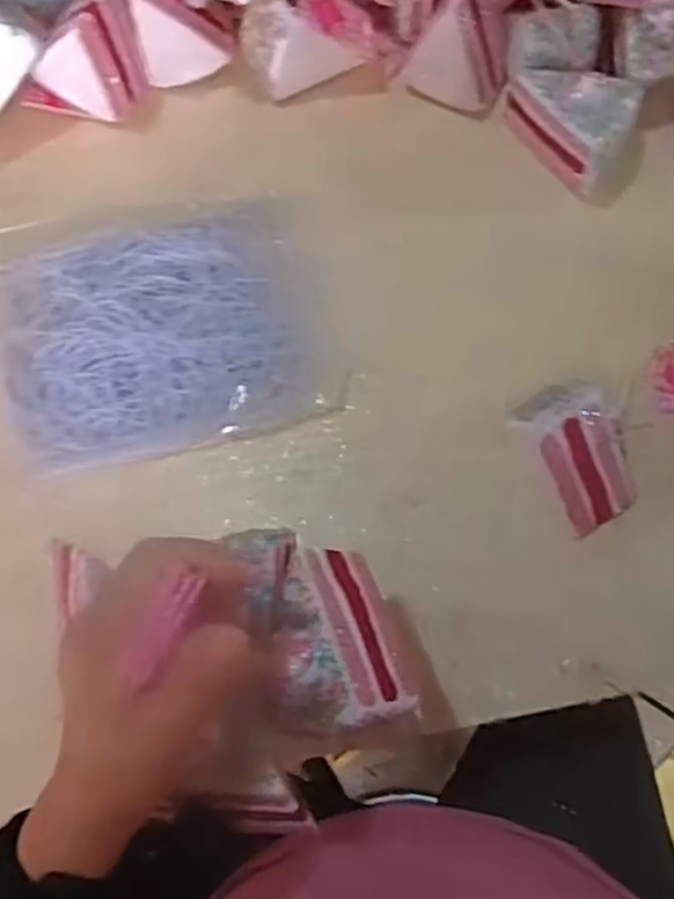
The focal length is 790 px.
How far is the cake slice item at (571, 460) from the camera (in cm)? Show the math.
Edge pixels: (546, 387), (622, 514)
True size ≈ 9.3 cm
Size in pixels = √((622 − 546)² + (514 − 387)²) = 148 px
Distance from the camera = focal length × true size / size in pixels = 790 × 9.3 / 148 = 49.6 cm
